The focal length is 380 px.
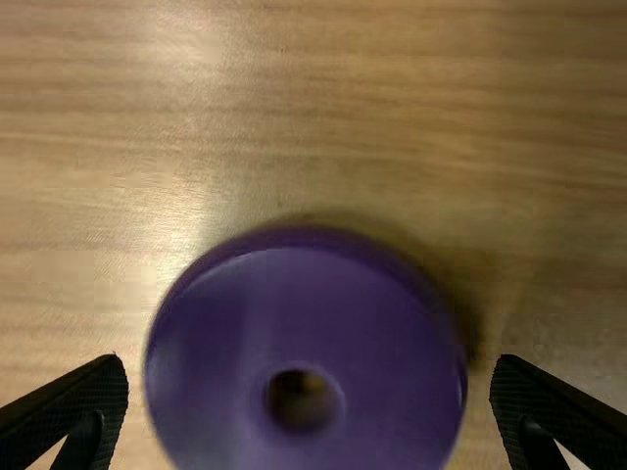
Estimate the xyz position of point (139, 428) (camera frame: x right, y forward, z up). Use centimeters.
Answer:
(-4.9, 11.0, -5.6)

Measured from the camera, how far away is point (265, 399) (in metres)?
0.084

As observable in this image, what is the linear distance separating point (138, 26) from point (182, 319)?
68 millimetres

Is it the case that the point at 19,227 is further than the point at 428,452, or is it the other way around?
the point at 19,227

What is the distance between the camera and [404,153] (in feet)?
0.289

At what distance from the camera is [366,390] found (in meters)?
0.079

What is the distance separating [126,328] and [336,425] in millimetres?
62

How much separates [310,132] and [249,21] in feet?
0.093

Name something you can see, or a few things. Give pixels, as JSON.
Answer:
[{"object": "purple ring", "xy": [240, 352]}]

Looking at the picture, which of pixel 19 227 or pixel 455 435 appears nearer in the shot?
pixel 455 435

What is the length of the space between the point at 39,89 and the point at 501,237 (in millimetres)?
118

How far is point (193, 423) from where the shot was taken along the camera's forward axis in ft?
0.279

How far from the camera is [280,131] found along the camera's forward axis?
0.294 feet

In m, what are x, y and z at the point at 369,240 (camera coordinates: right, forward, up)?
(0.015, 0.093, -0.001)

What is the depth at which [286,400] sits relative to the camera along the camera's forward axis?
8.9cm

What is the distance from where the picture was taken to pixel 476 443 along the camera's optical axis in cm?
10.1

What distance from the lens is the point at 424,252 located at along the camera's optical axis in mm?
92
